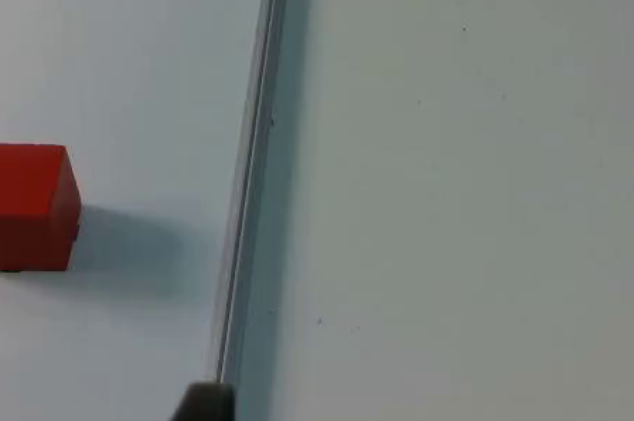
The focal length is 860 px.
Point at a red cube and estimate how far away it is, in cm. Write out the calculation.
Position in the image: (16, 206)
Edges: (15, 144), (15, 271)
Apparent size = 271 - 144 = 127 px
Physical size ≈ 6.8 cm
Distance = focal length · physical size / apparent size = 860 · 6.8 / 127 = 46.0 cm
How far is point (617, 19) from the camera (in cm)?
59.0
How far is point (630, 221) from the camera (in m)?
0.475
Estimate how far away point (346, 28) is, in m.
0.600
